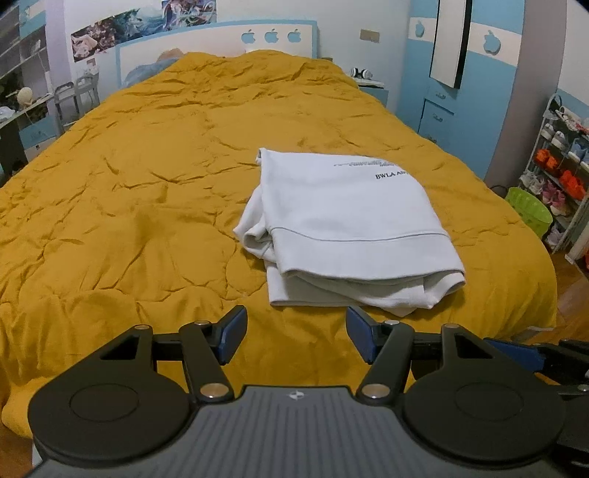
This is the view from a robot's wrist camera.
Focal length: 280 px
Say the depth of point (220, 101). Reply in plain English. Roughly 41 inches from the viewpoint.
What distance is the mustard bed cover at (129, 184) from the camera at? Reply in plain English. It's about 21 inches away.
Please identify which of point (378, 86) and the white garment at (350, 228) is nearest the camera. Reply in plain English. the white garment at (350, 228)
how much deeper in the frame is point (78, 127) than point (133, 231)
Reply in plain English. Depth difference is 21 inches.
